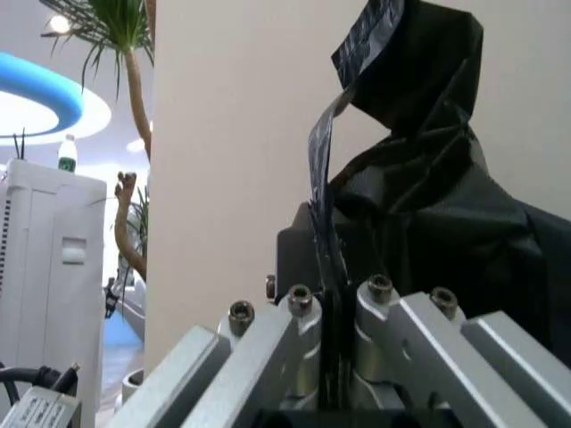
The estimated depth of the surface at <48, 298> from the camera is 956 millimetres.
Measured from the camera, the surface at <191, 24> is 612 millimetres away.
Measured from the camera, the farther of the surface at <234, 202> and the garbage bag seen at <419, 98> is the surface at <234, 202>.
